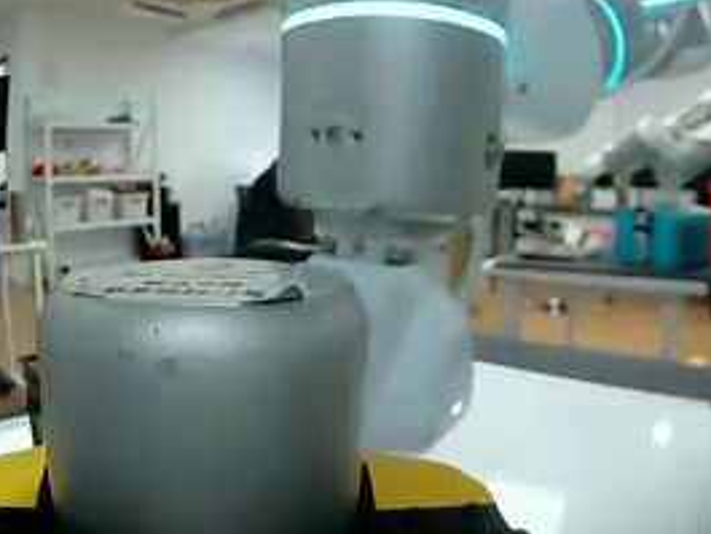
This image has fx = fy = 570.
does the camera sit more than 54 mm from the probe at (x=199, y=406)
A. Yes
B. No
A

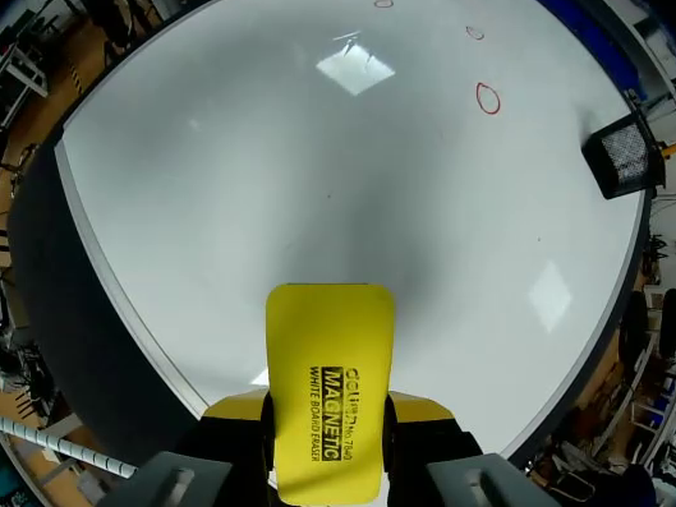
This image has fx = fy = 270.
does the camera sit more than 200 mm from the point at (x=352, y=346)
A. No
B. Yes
A

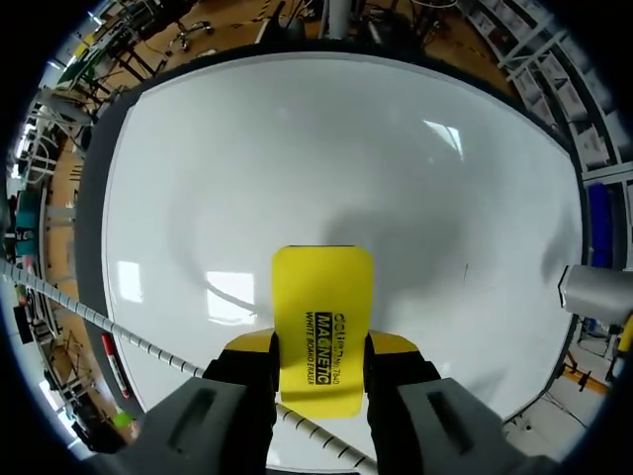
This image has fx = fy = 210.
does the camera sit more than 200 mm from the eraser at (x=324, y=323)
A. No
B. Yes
A

